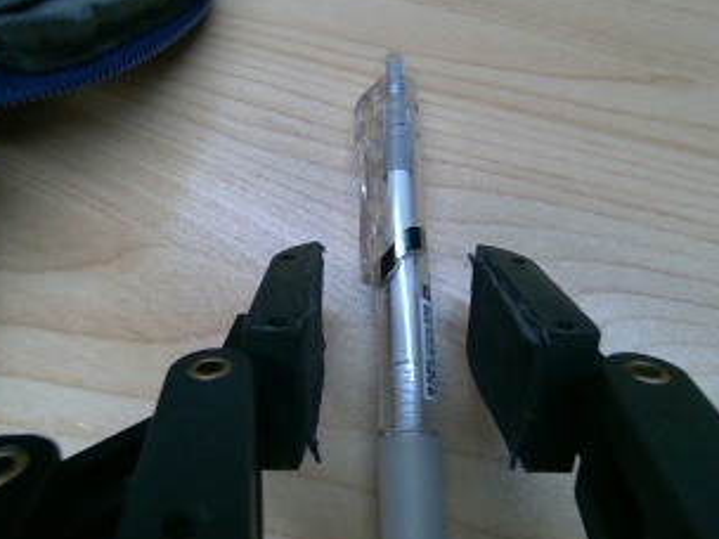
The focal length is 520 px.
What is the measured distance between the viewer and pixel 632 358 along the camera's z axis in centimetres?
7.0

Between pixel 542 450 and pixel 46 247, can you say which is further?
pixel 46 247

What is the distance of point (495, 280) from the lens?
0.084m

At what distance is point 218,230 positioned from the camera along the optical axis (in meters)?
0.124

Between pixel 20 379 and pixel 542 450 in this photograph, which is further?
pixel 20 379

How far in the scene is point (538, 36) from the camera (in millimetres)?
148

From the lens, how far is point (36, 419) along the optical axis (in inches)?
4.21

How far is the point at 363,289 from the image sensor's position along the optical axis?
0.117 metres

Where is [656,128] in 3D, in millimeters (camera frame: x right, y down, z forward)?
(77, -37, 134)

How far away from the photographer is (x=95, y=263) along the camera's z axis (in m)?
0.121

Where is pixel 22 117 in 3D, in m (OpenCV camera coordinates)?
(-0.093, -0.042, 0.140)

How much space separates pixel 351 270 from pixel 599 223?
6.1 centimetres

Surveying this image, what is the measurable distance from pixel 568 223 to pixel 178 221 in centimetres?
9.4

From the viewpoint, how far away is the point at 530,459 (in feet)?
0.246

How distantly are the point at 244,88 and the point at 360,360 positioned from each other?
0.272 ft

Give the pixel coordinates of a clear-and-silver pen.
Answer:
[400, 284]

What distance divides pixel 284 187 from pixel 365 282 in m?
0.033
